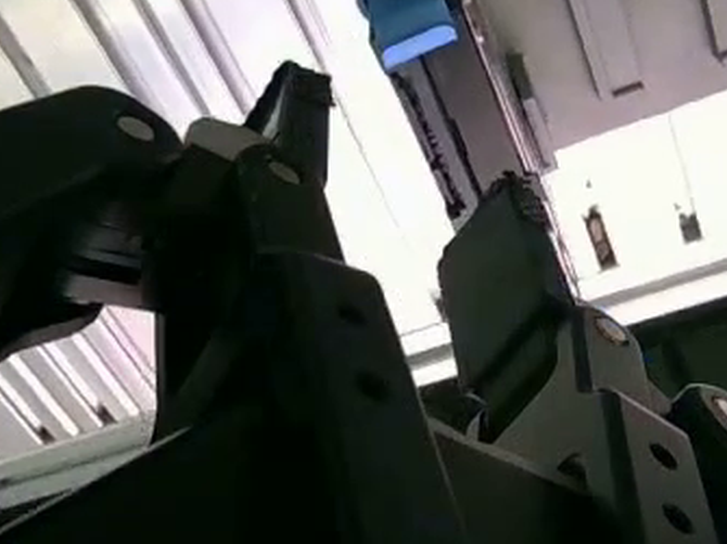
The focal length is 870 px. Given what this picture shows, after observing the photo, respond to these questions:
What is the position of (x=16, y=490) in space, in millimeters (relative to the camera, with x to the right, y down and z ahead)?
(-206, 130, 515)

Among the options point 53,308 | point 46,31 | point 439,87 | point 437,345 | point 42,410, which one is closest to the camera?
point 53,308

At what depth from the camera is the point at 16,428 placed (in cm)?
48.4

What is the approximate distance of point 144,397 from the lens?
1.543 feet

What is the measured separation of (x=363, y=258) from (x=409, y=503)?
343 mm

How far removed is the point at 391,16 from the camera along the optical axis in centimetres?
18.1

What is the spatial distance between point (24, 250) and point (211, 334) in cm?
2.3

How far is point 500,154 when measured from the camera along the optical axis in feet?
0.664

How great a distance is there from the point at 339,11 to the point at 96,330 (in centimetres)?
21.2

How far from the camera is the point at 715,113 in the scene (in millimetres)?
364

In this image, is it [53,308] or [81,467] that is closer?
[53,308]

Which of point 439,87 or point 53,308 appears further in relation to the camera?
point 439,87

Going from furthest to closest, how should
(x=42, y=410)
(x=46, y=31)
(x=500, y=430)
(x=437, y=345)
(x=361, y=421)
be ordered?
(x=42, y=410), (x=437, y=345), (x=46, y=31), (x=500, y=430), (x=361, y=421)

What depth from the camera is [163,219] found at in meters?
0.103

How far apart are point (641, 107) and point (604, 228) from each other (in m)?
0.069

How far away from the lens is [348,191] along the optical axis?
1.284 ft

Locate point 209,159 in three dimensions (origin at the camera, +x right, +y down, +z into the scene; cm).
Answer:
(-2.0, -1.5, 11.2)

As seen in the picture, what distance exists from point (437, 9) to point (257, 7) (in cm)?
18.1

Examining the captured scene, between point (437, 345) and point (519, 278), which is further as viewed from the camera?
point (437, 345)

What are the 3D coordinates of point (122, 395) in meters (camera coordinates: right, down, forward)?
(-0.131, 0.067, 0.469)

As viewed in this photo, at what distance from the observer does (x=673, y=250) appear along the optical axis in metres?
0.406

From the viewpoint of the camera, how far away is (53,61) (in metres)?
0.356

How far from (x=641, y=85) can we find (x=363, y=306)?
0.922ft
